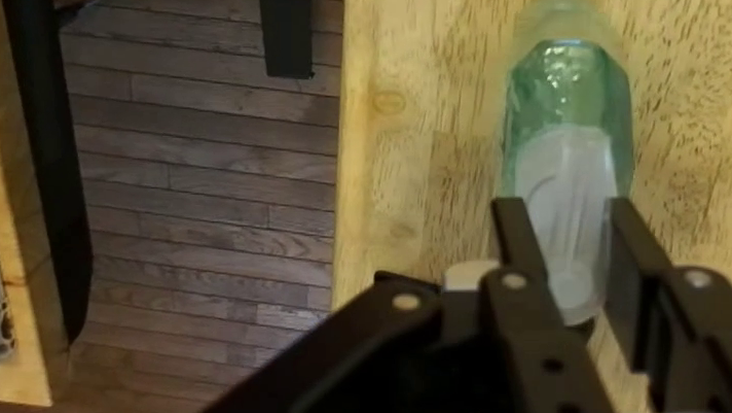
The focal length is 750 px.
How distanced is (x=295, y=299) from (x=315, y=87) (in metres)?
0.463

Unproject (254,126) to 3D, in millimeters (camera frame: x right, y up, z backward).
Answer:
(-200, 146, -1379)

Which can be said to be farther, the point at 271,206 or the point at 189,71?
the point at 271,206

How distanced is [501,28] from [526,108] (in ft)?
0.402

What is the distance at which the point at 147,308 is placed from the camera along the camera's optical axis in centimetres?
162.3

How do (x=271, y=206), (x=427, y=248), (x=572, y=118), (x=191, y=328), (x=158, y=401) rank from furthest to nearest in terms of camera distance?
1. (x=158, y=401)
2. (x=191, y=328)
3. (x=271, y=206)
4. (x=427, y=248)
5. (x=572, y=118)

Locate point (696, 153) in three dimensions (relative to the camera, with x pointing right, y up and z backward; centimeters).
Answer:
(14.8, 2.3, -32.5)

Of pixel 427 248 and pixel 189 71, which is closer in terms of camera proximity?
pixel 427 248

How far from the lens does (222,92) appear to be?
53.40 inches

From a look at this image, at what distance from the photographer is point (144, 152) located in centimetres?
144.3

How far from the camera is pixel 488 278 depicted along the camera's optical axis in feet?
0.423

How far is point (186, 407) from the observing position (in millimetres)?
1756

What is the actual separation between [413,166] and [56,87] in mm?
289

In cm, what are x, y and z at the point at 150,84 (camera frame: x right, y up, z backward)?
(-38.2, 21.8, -137.4)

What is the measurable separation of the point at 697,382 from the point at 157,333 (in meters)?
1.636

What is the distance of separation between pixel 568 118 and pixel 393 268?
20.3 cm

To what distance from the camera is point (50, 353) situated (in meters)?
0.544

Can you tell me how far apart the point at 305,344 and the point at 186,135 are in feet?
4.417

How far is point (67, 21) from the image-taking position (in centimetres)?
132.2

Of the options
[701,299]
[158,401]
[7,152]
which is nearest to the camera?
[701,299]

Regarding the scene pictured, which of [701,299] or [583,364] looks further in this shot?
[701,299]

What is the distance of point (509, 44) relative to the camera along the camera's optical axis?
31.8cm

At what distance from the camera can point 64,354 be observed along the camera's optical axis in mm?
562
